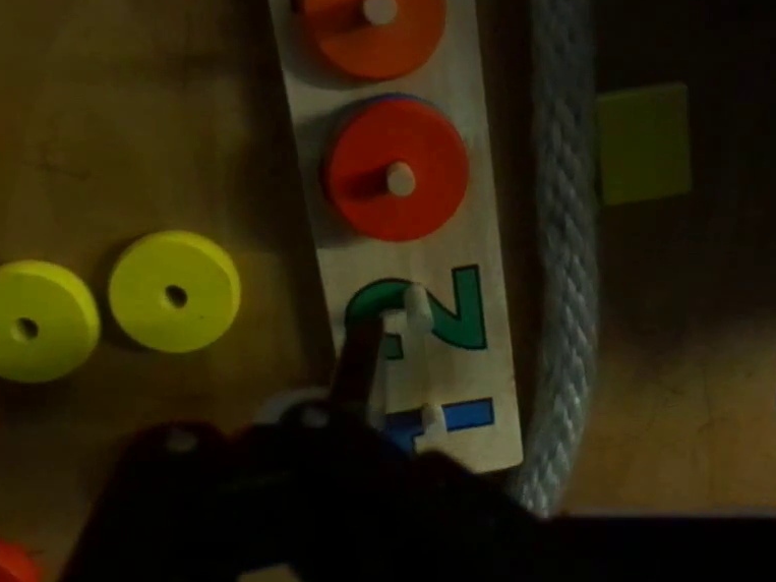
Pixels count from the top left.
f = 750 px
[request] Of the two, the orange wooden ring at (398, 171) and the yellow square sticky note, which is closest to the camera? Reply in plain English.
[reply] It looks like the orange wooden ring is nearer.
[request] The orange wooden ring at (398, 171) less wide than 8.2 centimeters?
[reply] Yes.
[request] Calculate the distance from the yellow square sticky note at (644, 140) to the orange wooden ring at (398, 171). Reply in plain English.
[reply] Just about 7.7 centimeters.
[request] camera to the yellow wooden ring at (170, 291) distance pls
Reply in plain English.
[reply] Its depth is about 21.8 centimeters.
